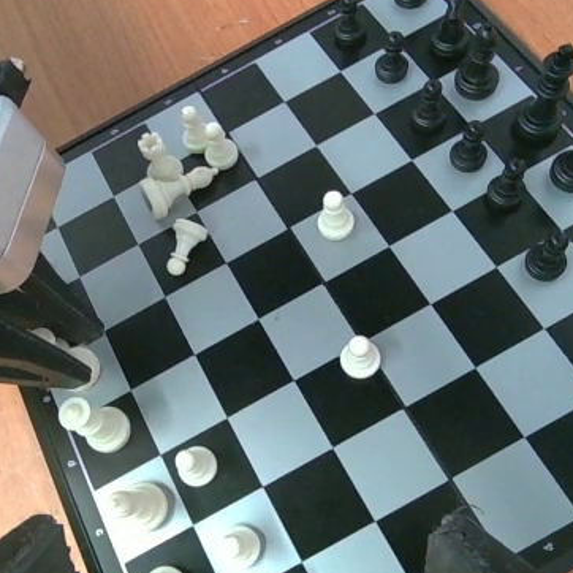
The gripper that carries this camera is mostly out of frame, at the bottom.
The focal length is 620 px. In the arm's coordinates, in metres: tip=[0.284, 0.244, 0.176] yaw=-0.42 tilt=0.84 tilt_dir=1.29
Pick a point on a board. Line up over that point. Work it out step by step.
Board: pixel (486, 413)
Spot straight below the gripper: (311, 566)
Error right in the image: about 0.070 m
Error up in the image: about 0.055 m
Image right, in the arm's axes = (cos(yaw), sin(yaw)) = (cos(-0.42), sin(-0.42)) = (0.913, -0.408)
Image up, in the arm's axes = (-sin(yaw), cos(yaw)) = (0.408, 0.913)
Move = error right * image right + error up * image up = 0.070 * (0.913, -0.408) + 0.055 * (0.408, 0.913) = (0.086, 0.022) m
Target = tip + move = (0.284, 0.244) + (0.086, 0.022) = (0.370, 0.266) m
Distance to move = sqrt(0.086^2 + 0.022^2) = 0.089 m
Lined up before the move (within 0.02 m)? 0.089 >= 0.02, so no
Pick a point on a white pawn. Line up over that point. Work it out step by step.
White pawn: pixel (103, 426)
Spot straight below the gripper: (311, 566)
Error right in the image: about -0.080 m
Error up in the image: about 0.052 m
Image right, in the arm's axes = (cos(yaw), sin(yaw)) = (cos(-0.42), sin(-0.42)) = (0.913, -0.408)
Image up, in the arm's axes = (-sin(yaw), cos(yaw)) = (0.408, 0.913)
Move = error right * image right + error up * image up = -0.080 * (0.913, -0.408) + 0.052 * (0.408, 0.913) = (-0.052, 0.080) m
Target = tip + move = (0.284, 0.244) + (-0.052, 0.080) = (0.232, 0.324) m
Distance to move = sqrt((-0.052)^2 + 0.080^2) = 0.095 m
Lined up before the move (within 0.02 m)? 0.095 >= 0.02, so no
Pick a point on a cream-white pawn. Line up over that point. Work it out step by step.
Cream-white pawn: pixel (360, 355)
Spot straight below the gripper: (311, 566)
Error right in the image: about 0.023 m
Error up in the image: about 0.078 m
Image right, in the arm's axes = (cos(yaw), sin(yaw)) = (cos(-0.42), sin(-0.42)) = (0.913, -0.408)
Image up, in the arm's axes = (-sin(yaw), cos(yaw)) = (0.408, 0.913)
Move = error right * image right + error up * image up = 0.023 * (0.913, -0.408) + 0.078 * (0.408, 0.913) = (0.053, 0.062) m
Target = tip + move = (0.284, 0.244) + (0.053, 0.062) = (0.337, 0.306) m
Distance to move = sqrt(0.053^2 + 0.062^2) = 0.082 m
Lined up before the move (within 0.02 m)? 0.082 >= 0.02, so no
